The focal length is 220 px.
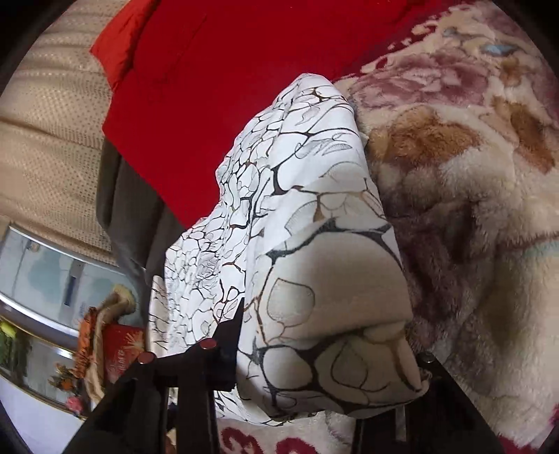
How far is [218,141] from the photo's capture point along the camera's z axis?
355mm

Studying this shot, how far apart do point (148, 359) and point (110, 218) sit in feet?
2.77

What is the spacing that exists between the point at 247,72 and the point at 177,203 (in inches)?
12.46

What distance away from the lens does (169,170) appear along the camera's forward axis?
40.8 centimetres

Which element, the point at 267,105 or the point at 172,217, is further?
the point at 172,217

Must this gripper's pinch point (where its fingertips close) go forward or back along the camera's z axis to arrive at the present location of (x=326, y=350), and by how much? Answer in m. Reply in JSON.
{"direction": "back", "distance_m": 0.074}

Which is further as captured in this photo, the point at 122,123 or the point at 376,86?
the point at 122,123

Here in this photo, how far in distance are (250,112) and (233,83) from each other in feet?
0.24

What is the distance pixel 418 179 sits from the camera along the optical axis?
0.09 meters

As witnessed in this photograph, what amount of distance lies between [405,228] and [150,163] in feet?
1.73

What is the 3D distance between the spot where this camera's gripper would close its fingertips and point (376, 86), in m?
0.18

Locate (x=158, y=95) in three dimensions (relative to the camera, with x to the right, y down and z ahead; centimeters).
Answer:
(-28.0, -33.6, 33.4)

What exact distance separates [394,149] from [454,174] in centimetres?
3.9

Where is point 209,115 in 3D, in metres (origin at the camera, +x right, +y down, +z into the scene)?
(-0.140, -0.246, 0.337)

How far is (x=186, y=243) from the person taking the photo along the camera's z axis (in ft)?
1.05

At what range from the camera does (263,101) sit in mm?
302

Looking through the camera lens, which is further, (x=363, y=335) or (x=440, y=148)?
(x=440, y=148)

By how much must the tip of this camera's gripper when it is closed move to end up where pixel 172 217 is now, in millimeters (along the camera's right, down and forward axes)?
(-274, -105, 349)

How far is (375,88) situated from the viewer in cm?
12.7

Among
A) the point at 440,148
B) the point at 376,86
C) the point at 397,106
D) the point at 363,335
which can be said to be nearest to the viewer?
the point at 363,335

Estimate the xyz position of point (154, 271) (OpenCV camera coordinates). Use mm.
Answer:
(-439, 90, 639)

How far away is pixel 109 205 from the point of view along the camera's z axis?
59.2 centimetres

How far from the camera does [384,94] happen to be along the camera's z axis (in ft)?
0.39

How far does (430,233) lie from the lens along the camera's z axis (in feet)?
0.26

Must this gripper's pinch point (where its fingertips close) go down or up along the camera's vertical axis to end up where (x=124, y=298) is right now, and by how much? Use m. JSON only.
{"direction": "down", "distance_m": 0.191}

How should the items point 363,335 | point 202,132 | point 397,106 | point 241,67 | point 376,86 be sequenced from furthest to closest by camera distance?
point 202,132
point 241,67
point 376,86
point 397,106
point 363,335

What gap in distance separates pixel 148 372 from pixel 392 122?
179 mm
